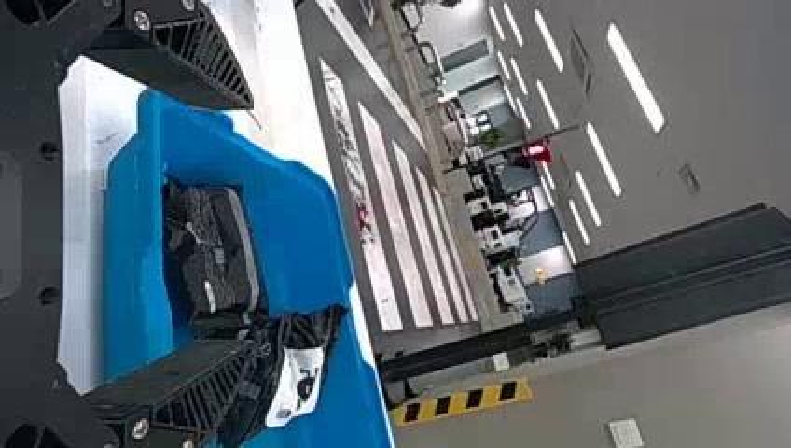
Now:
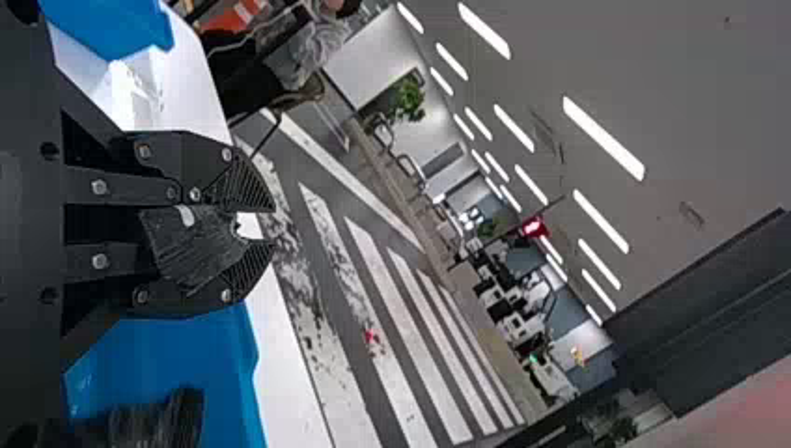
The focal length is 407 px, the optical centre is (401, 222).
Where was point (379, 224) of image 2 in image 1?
[388, 113]
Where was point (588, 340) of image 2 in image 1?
[555, 264]
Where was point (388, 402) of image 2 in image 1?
[370, 284]
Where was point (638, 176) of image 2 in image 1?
[656, 127]
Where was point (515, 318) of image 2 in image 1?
[495, 230]
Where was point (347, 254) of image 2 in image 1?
[355, 142]
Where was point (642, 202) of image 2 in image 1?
[649, 154]
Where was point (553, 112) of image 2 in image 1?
[594, 36]
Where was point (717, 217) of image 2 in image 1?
[712, 189]
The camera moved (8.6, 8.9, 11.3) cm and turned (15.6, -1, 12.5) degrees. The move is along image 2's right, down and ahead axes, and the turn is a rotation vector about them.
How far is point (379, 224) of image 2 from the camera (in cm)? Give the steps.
Same point in image 1: (388, 113)
Lens distortion: small
Without the rotation = (388, 113) rotated by (-15.6, 1, -12.5) degrees = (385, 230)
Parallax in x = 385 - 379 = 6 px, too small to triangulate
Depth ≈ 536.2 cm
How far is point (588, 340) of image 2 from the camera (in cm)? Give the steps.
Same point in image 1: (555, 264)
Lens distortion: small
Without the rotation = (555, 264) rotated by (-15.6, 1, -12.5) degrees = (591, 343)
Parallax in x = 591 - 588 = 3 px, too small to triangulate
Depth ≈ 1058.4 cm
